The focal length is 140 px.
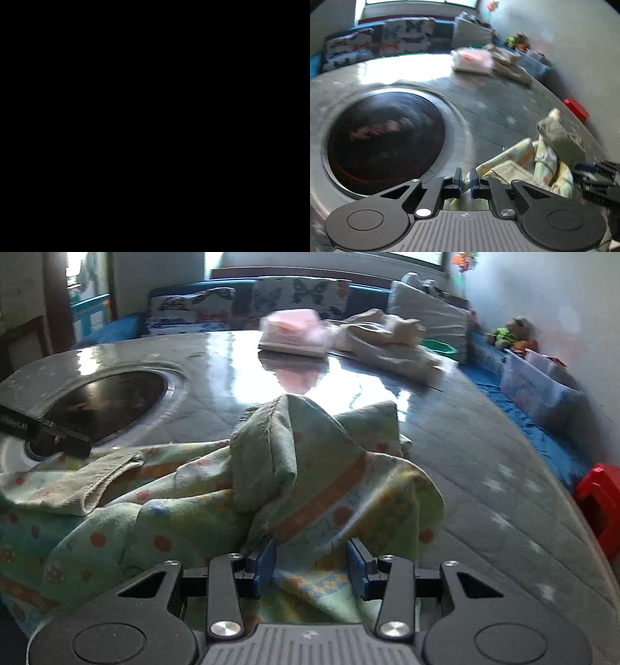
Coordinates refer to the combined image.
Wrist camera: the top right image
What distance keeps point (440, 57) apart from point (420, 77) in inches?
7.13

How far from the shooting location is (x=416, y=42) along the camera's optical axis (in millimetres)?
1315

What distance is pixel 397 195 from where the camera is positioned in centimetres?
7.6

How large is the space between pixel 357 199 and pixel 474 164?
17.1cm

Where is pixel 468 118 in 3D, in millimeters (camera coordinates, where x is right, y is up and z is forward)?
(5, 33, 269)

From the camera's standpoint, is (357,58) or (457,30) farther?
(457,30)

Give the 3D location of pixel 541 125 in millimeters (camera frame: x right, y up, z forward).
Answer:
(128, 18, 218)

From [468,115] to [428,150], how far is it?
10.9 centimetres

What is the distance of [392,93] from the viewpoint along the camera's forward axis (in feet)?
0.902

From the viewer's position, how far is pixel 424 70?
1.206 feet

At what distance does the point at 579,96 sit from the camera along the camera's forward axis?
1156 millimetres

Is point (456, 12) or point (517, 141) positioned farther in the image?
point (456, 12)

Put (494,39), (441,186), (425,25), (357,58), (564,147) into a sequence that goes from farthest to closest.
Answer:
(494,39) → (425,25) → (357,58) → (564,147) → (441,186)

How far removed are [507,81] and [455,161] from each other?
0.357 metres

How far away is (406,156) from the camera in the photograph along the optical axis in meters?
0.191

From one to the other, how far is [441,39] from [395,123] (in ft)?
5.833

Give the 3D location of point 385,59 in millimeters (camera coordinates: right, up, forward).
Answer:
(-273, 258, 381)

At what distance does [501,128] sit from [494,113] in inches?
1.73

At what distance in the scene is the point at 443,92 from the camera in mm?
312

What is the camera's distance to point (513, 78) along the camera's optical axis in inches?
18.24

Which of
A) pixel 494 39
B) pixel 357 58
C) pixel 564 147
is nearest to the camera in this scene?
pixel 564 147

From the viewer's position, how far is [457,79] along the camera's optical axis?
36.7cm

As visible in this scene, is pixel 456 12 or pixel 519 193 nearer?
pixel 519 193
